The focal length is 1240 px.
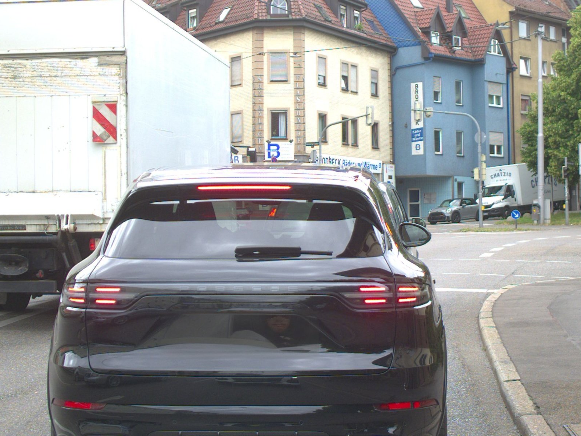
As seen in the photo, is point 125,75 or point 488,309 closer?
point 125,75

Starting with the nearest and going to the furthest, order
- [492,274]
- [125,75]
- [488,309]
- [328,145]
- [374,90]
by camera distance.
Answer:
1. [125,75]
2. [488,309]
3. [492,274]
4. [328,145]
5. [374,90]

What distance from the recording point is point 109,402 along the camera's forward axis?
18.5 ft

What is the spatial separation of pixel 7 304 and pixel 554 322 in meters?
6.31

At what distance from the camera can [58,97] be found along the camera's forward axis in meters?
12.7

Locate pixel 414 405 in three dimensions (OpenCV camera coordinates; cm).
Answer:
(55, 83, 557)

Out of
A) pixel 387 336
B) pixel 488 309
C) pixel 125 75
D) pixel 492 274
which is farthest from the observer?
pixel 492 274

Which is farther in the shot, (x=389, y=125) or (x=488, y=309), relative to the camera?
(x=389, y=125)

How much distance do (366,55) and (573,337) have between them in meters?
63.9

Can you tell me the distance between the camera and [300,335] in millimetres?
5587

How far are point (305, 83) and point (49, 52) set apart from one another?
2230 inches

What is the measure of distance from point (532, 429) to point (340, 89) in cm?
6474

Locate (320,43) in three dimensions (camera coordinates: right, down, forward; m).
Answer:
(1.66, -9.72, 69.88)

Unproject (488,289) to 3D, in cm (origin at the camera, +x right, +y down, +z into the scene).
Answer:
(297, 106, 1866)

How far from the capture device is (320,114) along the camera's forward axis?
2748 inches

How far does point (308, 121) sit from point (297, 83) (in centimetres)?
217

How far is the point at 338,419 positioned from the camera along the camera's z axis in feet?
18.5

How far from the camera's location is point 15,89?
42.0ft

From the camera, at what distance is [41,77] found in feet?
41.9

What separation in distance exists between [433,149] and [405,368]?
7288 cm

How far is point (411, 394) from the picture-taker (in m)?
5.58

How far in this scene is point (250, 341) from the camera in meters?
5.54

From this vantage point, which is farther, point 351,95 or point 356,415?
point 351,95
